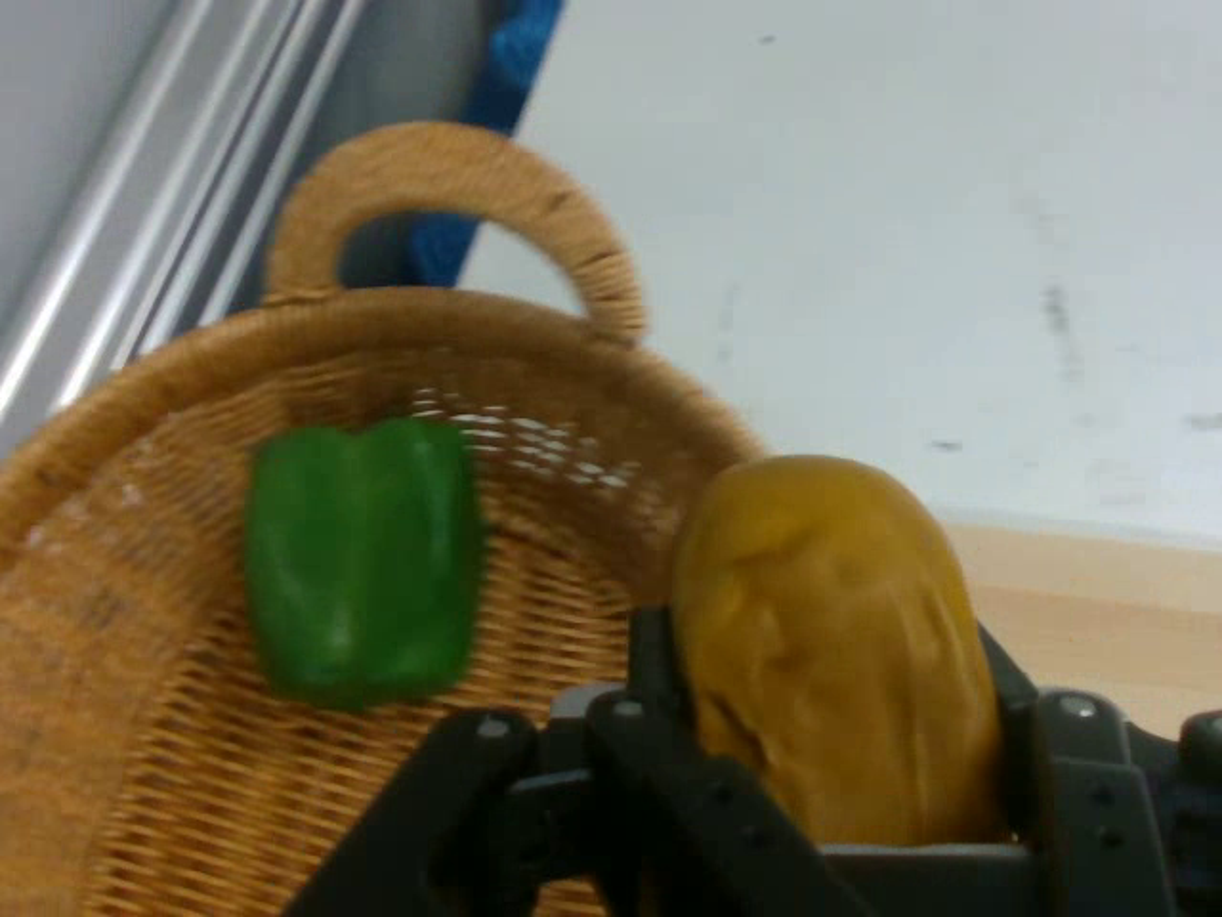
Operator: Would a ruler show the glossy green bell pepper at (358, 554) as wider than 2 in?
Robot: Yep.
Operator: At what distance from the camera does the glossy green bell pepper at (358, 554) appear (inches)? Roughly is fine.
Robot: ~12 in.
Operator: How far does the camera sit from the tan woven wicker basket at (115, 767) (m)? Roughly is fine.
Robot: ~0.35 m.
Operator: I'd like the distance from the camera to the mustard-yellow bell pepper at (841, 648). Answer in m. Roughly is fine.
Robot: ~0.14 m.
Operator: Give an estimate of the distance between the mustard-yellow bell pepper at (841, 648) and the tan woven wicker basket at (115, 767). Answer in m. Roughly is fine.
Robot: ~0.28 m.
